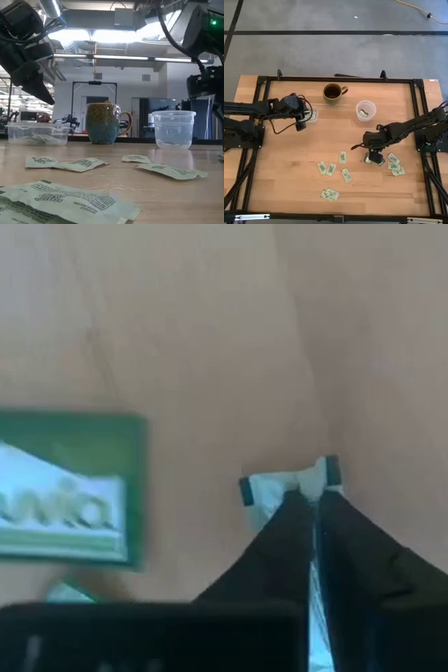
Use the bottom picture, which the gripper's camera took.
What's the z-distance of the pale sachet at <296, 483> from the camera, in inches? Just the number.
4.3

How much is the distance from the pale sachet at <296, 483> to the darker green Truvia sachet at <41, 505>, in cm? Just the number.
6.5

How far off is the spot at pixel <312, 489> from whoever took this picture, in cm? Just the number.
10.9

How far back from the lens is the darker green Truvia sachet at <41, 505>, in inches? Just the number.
4.6

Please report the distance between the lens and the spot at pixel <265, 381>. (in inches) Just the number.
4.3

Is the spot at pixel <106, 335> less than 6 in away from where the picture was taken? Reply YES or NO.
YES

